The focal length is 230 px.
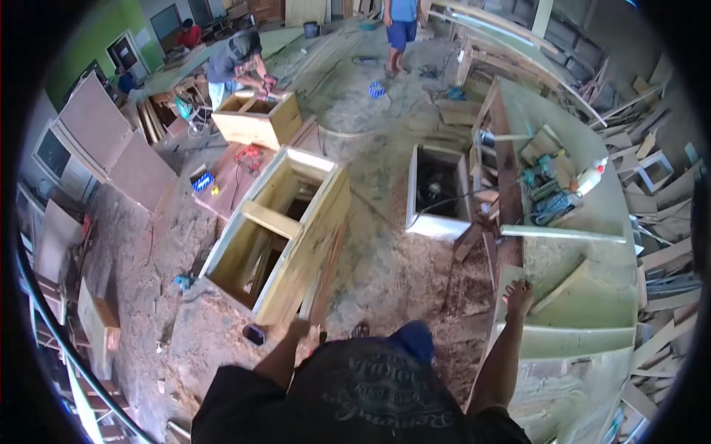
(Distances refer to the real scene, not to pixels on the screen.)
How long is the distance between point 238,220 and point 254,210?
8.8cm

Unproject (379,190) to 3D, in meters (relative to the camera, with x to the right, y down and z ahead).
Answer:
(0.115, -0.253, 1.670)

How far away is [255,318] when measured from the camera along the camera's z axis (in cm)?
68.3

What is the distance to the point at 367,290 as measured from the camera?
1.381m

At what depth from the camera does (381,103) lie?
6.737 feet

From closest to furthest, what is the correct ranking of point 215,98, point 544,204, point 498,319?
1. point 498,319
2. point 544,204
3. point 215,98

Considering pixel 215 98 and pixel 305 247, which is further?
pixel 215 98

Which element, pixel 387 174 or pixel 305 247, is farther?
pixel 387 174

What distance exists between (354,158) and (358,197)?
0.380 meters

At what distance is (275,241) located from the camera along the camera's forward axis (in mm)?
1097

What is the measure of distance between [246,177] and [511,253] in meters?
1.803

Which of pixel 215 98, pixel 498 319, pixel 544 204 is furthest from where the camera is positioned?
pixel 215 98

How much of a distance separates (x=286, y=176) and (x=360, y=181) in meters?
0.714

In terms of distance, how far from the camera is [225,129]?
1593 mm

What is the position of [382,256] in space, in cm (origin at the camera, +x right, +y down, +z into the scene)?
(12.2, 20.6, 146.1)

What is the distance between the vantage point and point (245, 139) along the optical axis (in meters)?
1.638

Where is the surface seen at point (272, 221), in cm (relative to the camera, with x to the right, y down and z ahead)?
(-34.9, -1.1, 82.5)

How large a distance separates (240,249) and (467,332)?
1.391 m

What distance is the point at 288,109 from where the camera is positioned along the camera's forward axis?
1491mm

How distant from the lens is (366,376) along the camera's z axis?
309 millimetres

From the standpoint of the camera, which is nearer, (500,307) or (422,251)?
(500,307)

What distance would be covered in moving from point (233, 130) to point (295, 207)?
0.971 m

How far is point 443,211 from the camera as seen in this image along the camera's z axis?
175.6 centimetres
